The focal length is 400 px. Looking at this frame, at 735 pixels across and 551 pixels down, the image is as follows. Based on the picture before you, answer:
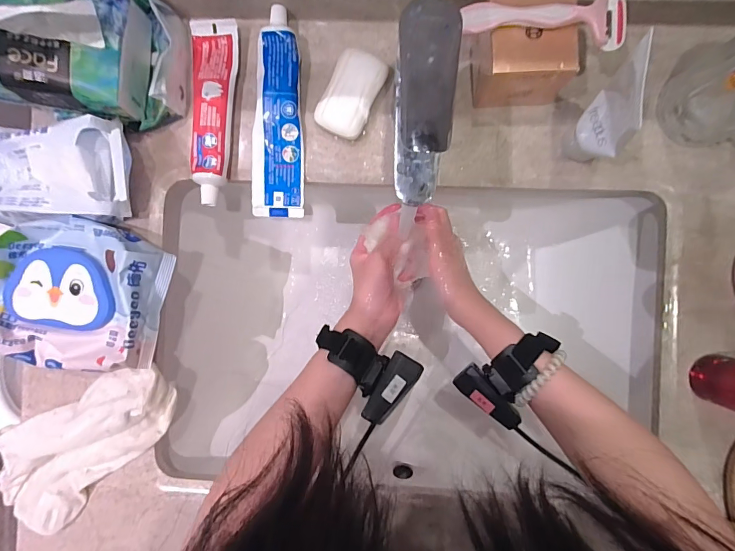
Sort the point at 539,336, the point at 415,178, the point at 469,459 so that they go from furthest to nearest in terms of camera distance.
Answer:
the point at 469,459 > the point at 539,336 > the point at 415,178

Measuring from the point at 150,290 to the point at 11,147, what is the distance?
181 mm

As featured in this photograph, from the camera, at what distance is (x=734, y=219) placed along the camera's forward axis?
383mm

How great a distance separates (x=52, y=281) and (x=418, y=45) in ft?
1.22

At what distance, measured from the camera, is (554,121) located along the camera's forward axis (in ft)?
1.29

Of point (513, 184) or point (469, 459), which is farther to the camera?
point (469, 459)

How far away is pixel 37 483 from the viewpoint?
405mm

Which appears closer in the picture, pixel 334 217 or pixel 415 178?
pixel 415 178

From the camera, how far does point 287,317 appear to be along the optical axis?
1.862ft

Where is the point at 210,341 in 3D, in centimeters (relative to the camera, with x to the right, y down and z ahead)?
(-19.9, 8.4, 50.0)

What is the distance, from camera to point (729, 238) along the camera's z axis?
1.250 ft

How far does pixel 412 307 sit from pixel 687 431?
0.33 m

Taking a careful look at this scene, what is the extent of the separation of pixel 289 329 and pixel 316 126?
289mm

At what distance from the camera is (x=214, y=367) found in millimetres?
505

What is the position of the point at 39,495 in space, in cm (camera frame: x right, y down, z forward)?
(-33.3, 22.3, 40.3)

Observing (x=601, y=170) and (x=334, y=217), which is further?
(x=334, y=217)

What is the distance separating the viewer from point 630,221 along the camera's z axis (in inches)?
17.71

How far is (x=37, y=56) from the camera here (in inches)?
13.26

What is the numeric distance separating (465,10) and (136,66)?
1.005 feet

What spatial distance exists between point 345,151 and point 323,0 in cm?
13.9

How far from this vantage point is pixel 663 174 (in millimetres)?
390

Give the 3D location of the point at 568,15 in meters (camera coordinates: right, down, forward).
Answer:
(0.158, -0.205, 0.312)

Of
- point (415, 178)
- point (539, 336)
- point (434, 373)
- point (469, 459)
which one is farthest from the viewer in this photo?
point (434, 373)
